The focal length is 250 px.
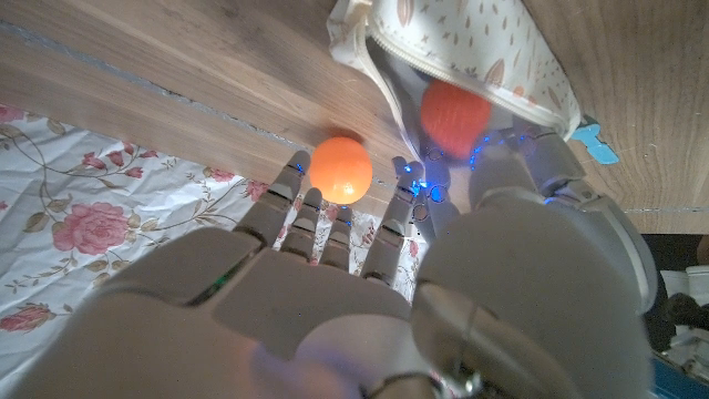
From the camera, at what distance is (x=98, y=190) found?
0.397 m

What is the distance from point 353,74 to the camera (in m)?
0.190

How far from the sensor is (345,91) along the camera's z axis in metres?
0.210

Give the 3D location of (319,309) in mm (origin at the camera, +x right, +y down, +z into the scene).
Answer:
(-10, 23, 61)

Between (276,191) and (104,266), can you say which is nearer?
(276,191)

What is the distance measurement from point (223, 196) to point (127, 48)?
0.345m

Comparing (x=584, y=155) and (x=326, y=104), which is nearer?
(x=326, y=104)

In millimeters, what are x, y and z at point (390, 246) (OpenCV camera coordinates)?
(16, 18, 124)

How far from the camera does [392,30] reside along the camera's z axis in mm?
112

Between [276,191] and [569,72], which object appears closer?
[276,191]

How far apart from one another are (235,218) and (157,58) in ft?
1.172

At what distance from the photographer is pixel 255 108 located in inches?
10.06

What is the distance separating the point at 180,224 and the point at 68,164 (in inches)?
6.50

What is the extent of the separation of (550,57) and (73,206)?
1.977 feet

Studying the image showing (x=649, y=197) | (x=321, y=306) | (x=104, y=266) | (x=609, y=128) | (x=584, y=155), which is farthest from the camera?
(x=104, y=266)

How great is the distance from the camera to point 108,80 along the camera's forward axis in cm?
24.2

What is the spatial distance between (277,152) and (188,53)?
7.05 inches

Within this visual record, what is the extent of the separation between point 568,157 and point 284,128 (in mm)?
261

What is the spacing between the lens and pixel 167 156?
45.5 cm

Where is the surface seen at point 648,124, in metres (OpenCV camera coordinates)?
(0.235, -0.063, 0.201)

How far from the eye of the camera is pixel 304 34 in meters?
0.160

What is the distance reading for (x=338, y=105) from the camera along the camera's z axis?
0.762 ft

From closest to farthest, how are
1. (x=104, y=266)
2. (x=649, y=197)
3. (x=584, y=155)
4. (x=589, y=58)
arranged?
(x=589, y=58) < (x=584, y=155) < (x=649, y=197) < (x=104, y=266)
